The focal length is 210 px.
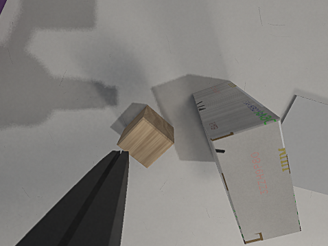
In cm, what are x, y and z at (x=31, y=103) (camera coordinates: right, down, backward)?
(-12.9, -1.9, -20.4)

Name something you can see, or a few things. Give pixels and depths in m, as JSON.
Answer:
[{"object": "tile", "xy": [323, 142], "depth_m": 0.208}, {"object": "box", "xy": [250, 161], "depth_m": 0.111}, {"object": "block", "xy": [147, 136], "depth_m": 0.175}]

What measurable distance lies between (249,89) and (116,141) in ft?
0.47

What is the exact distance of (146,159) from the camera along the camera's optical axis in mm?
183

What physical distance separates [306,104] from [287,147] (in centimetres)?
4.7

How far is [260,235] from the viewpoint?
0.433 ft

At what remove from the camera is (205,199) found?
0.803ft

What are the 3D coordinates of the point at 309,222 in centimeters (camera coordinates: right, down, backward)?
(18.0, 12.2, -25.4)

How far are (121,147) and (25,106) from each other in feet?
0.36

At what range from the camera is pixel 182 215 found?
255 millimetres

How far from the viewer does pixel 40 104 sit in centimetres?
20.4

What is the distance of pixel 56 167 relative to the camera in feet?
0.76

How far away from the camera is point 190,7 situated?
16.7 centimetres

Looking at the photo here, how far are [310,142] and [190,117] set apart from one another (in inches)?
4.96

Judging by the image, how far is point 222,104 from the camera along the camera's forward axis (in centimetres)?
14.5
